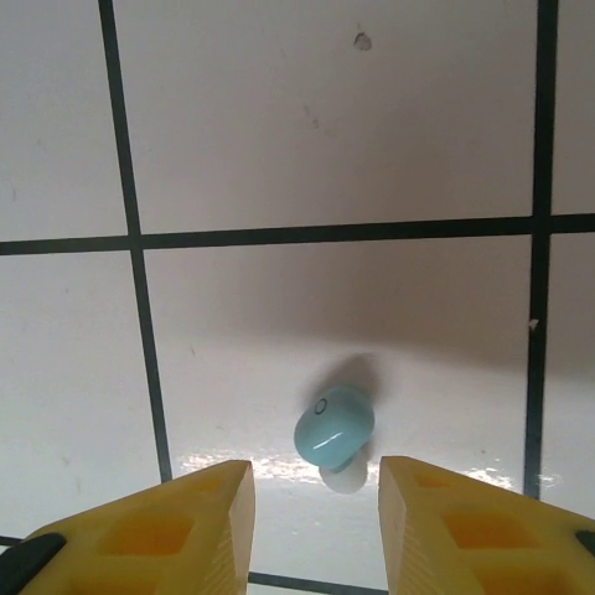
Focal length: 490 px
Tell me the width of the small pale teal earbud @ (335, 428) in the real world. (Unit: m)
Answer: 0.021 meters
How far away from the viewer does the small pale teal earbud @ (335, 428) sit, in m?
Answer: 0.114 meters
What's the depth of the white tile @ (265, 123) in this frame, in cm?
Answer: 11.5 centimeters
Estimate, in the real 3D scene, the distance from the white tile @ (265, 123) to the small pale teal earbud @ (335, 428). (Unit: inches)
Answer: 2.9 inches
